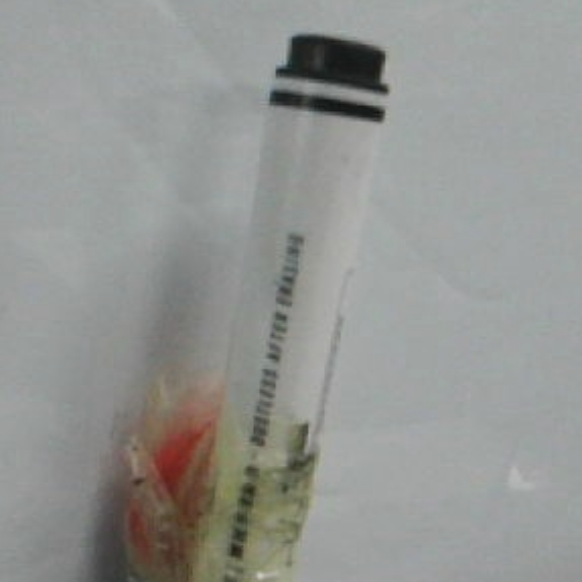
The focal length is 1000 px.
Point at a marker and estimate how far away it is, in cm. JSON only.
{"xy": [331, 92], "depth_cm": 12.9}
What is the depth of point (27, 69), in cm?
13.2
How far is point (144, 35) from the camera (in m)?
0.137
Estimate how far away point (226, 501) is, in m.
0.145
